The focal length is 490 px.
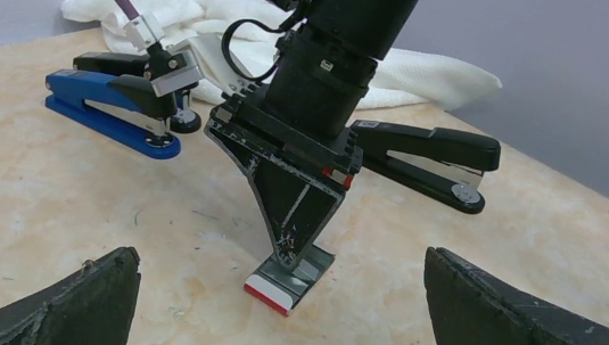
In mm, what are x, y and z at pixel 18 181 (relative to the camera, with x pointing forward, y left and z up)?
(398, 239, -8)

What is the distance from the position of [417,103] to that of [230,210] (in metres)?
0.34

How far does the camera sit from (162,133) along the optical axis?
0.46 metres

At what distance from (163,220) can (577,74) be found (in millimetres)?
515

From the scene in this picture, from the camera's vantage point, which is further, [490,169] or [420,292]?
[490,169]

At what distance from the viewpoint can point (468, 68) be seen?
0.64m

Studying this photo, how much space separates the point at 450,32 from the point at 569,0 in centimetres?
14.8

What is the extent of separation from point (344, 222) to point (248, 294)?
0.12 meters

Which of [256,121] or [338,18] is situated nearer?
[338,18]

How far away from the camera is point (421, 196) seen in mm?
491

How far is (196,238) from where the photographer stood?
38.6 centimetres

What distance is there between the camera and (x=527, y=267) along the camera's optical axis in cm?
43.8

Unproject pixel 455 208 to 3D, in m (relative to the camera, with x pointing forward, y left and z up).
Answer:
(0.486, -0.147, -0.036)

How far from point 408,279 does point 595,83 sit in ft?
1.25

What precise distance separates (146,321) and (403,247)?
0.22 metres

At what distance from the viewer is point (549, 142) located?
0.65 metres

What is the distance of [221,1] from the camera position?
0.68 meters

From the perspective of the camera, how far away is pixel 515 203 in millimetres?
513

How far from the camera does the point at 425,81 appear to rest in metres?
0.64

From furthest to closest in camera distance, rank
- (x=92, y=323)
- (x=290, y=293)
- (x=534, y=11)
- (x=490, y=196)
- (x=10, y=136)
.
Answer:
1. (x=534, y=11)
2. (x=490, y=196)
3. (x=10, y=136)
4. (x=290, y=293)
5. (x=92, y=323)

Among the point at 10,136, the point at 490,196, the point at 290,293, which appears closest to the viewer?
the point at 290,293

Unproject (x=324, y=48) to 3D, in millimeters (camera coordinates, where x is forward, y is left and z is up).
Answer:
(289, -11, 71)

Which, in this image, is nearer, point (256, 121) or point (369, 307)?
point (256, 121)
